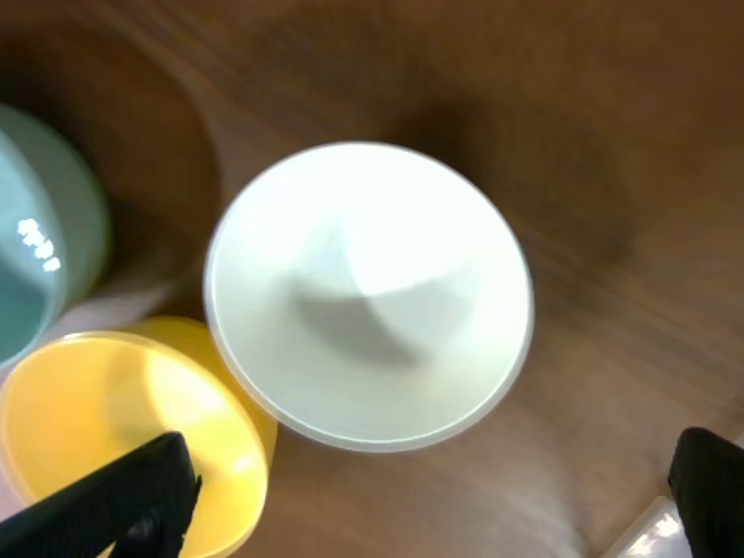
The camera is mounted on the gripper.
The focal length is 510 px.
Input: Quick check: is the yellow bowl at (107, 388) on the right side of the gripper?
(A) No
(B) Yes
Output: A
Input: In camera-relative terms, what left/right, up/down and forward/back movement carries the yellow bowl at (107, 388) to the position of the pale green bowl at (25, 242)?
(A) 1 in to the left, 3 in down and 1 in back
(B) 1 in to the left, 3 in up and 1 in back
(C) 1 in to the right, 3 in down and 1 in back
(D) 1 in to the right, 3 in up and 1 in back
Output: B
